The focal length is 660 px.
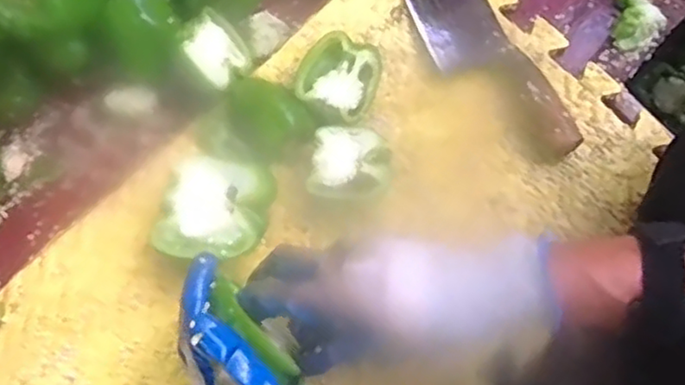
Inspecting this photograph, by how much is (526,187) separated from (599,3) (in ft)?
0.603

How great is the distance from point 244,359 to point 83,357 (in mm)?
195

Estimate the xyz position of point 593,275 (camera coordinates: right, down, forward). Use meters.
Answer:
(0.133, 0.044, 0.347)

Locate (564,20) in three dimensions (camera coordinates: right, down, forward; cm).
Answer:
(18.8, -14.6, 55.1)

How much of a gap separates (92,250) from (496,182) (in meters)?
0.318

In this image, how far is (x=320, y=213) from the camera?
20.00 inches

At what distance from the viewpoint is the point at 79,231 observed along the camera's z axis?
52.7 centimetres

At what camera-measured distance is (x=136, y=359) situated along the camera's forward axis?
49.3 centimetres

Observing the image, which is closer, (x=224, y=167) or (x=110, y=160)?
(x=224, y=167)

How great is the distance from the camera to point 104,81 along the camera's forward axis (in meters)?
0.546

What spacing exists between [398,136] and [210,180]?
0.152 metres

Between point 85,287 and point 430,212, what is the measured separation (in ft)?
0.888

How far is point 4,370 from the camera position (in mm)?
498

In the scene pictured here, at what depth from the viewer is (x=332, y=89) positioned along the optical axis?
508 millimetres

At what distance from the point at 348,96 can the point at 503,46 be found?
0.430ft

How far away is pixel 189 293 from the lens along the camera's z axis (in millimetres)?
403

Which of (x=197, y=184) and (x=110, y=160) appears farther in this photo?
(x=110, y=160)

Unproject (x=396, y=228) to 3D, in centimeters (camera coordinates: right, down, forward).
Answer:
(4.2, 2.7, 50.3)

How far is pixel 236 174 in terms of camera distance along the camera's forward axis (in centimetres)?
49.0

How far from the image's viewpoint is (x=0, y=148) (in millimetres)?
548
